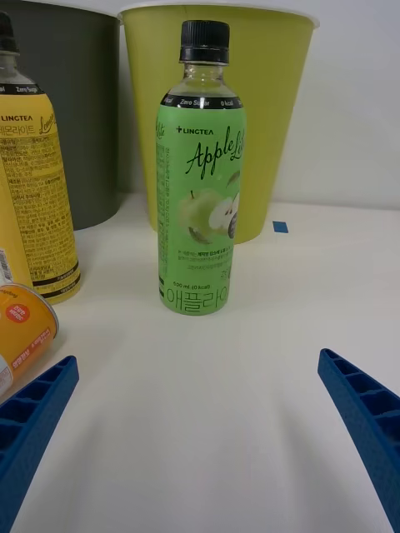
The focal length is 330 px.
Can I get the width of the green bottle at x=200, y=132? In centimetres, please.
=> 5.9 centimetres
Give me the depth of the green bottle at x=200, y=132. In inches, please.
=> 8.0 inches
